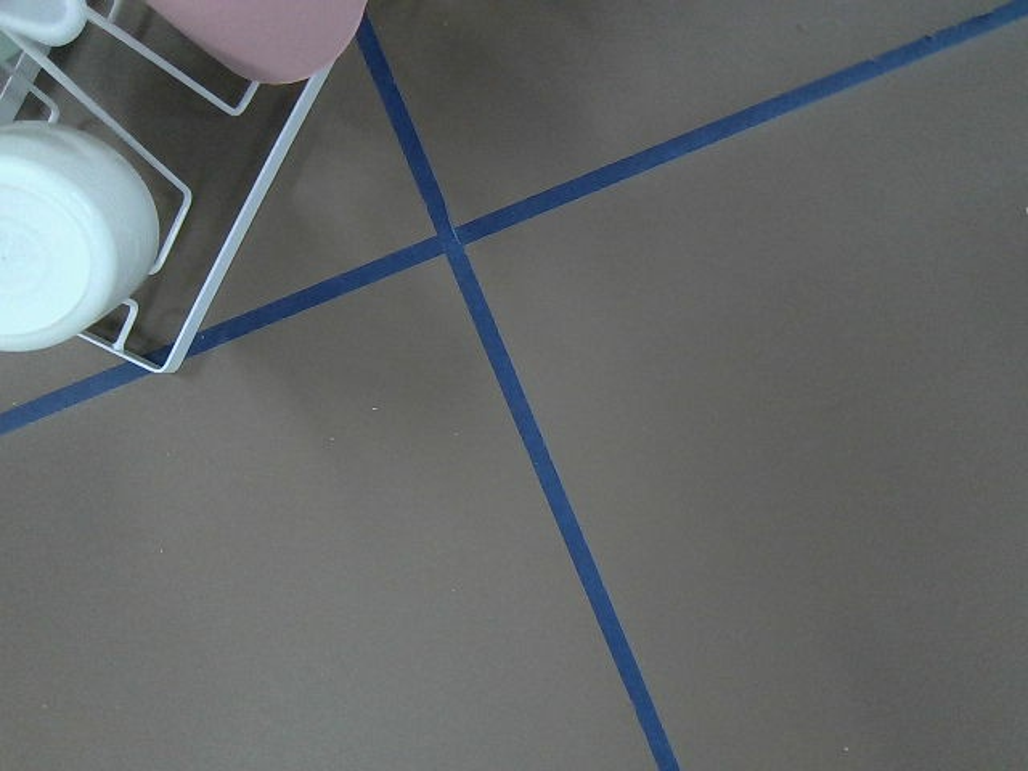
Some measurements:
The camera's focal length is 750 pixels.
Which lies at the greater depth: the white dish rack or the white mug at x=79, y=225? The white dish rack lies farther out.
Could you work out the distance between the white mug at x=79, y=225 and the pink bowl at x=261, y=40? It's about 0.110m.
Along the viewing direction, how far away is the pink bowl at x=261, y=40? 0.286m.
